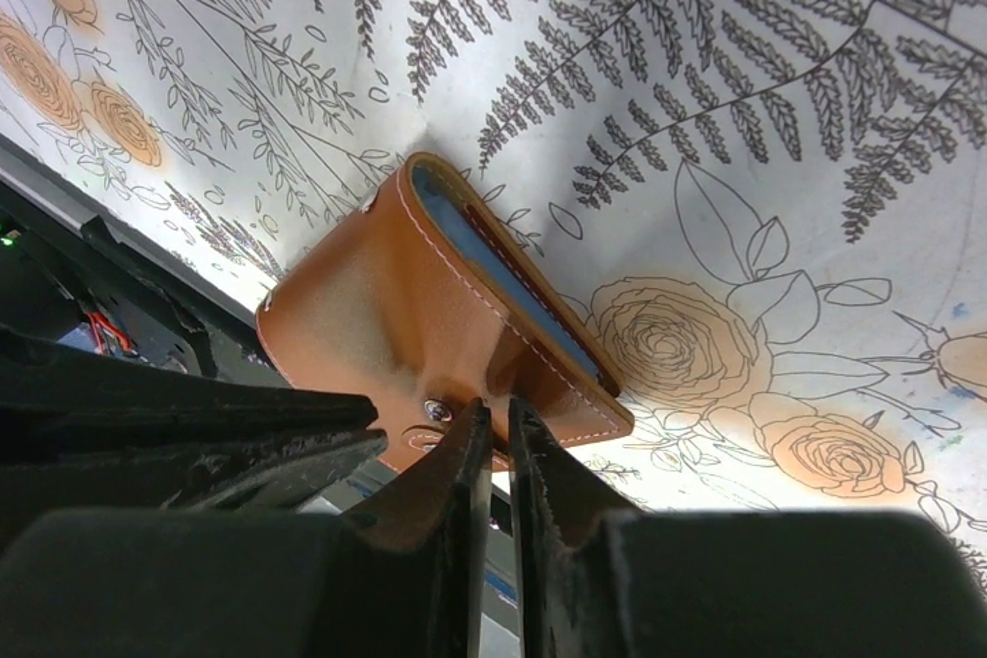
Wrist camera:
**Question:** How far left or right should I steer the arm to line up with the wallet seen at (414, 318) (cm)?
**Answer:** 2.0 cm left.

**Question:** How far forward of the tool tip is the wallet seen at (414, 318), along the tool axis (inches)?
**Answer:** Roughly 0.5 in.

